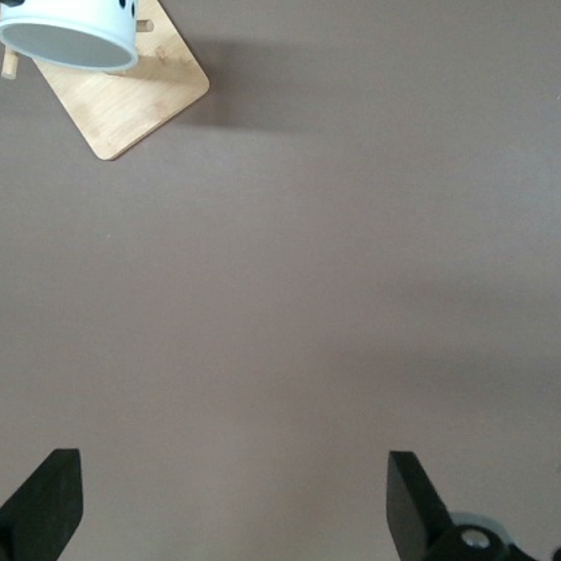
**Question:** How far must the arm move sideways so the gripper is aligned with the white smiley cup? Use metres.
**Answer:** left: 0.116 m

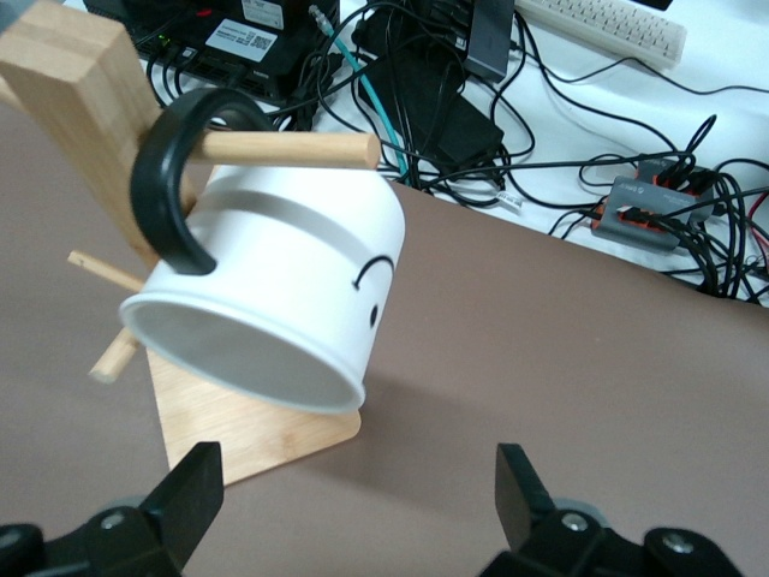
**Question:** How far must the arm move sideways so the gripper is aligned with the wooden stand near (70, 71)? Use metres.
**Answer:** left: 0.071 m

